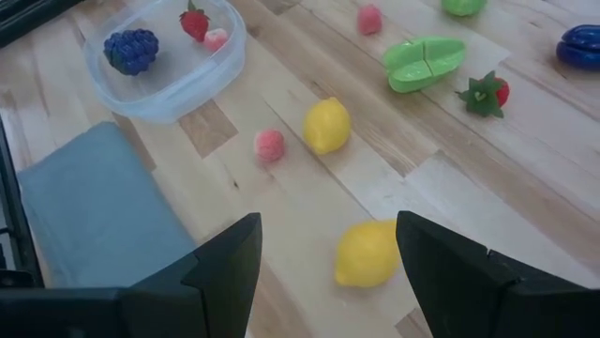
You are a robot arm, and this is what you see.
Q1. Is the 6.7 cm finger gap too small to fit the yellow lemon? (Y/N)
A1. N

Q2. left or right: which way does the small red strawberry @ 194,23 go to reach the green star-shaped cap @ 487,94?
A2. Right

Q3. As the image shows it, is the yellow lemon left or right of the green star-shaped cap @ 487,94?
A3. Left

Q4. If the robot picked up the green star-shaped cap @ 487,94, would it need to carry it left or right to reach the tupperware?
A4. Left

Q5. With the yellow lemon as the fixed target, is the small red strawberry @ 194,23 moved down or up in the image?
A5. Down

